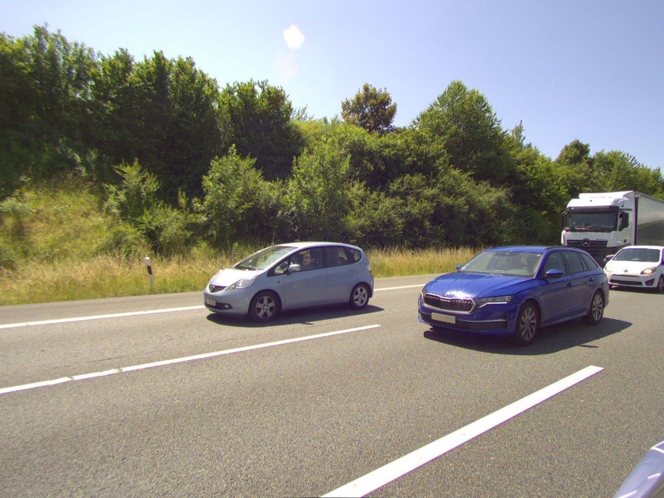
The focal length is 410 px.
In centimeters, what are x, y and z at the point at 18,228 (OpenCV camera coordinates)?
(-1146, -71, 1512)

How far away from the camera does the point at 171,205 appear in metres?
20.8

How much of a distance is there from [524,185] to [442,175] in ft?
38.4

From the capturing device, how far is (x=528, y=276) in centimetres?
652

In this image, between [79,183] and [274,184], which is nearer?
[79,183]

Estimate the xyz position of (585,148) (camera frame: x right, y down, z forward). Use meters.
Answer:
(34.66, -13.19, 56.03)

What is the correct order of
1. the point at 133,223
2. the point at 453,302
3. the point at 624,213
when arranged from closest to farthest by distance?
the point at 453,302 < the point at 133,223 < the point at 624,213

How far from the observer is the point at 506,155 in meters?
34.8

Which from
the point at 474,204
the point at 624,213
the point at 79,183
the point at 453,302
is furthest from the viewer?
the point at 474,204

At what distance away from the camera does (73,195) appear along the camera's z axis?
705 inches

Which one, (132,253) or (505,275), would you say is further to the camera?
(132,253)

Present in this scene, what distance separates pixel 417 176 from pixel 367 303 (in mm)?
18790

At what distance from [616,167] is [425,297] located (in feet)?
230

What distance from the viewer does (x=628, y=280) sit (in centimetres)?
1352

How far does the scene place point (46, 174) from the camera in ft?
61.0

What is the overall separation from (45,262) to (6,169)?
22.4 ft

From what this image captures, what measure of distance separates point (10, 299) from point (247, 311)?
693 cm

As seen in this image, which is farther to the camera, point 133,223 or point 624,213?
point 624,213

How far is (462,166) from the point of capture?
120 ft

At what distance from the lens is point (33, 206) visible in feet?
52.4

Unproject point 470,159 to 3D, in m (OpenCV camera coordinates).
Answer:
(12.21, -7.60, 36.02)

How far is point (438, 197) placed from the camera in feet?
88.9

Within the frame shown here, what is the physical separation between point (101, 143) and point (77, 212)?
6.74m
